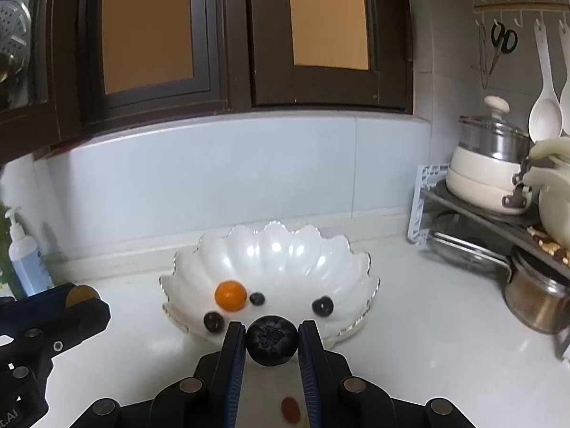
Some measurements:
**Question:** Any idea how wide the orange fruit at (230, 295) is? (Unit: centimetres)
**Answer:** Approximately 4.6 centimetres.

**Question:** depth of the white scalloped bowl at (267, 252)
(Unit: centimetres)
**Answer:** Approximately 48.9 centimetres.

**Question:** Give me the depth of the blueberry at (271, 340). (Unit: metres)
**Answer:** Approximately 0.115 metres.

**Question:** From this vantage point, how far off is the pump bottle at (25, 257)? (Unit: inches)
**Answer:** Approximately 14.2 inches.

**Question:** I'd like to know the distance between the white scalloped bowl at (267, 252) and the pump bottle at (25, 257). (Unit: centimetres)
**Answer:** Approximately 42.4 centimetres.

